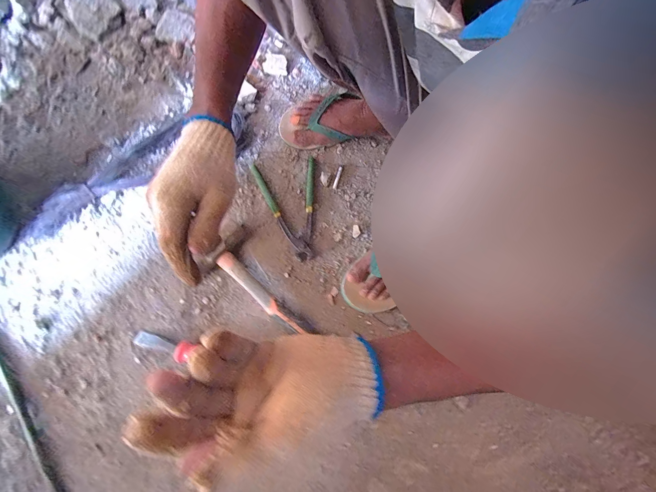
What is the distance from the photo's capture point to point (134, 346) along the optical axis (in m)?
0.482

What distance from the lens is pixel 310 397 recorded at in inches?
8.00

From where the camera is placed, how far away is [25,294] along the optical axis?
19.09 inches

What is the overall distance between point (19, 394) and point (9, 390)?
0.017 metres

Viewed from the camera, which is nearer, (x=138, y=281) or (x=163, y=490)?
(x=163, y=490)

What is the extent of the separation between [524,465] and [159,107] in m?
0.971

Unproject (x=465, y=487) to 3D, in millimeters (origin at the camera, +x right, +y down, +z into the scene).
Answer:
(224, 393, 470)

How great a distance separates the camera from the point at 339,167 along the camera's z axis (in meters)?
0.612

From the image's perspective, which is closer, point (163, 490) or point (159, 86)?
point (163, 490)

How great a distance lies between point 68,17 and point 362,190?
747 mm

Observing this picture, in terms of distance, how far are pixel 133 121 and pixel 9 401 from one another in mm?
530

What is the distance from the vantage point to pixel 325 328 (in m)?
0.522

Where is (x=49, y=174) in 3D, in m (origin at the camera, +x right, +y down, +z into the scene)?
(-0.520, -0.134, 0.542)

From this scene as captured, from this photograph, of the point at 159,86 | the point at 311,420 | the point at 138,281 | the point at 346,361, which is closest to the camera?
the point at 311,420

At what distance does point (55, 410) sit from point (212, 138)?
19.39 inches

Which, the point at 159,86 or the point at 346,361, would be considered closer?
the point at 346,361

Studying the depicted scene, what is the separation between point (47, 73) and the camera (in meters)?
0.609

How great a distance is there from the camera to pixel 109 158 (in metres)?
0.573

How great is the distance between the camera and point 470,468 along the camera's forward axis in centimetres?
47.9

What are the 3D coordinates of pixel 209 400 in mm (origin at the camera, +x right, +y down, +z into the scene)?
(-85, 111, 207)

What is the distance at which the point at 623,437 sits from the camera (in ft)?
1.650

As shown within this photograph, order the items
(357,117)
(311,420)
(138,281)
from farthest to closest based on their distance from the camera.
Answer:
(357,117) → (138,281) → (311,420)

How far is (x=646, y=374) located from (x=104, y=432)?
941 millimetres
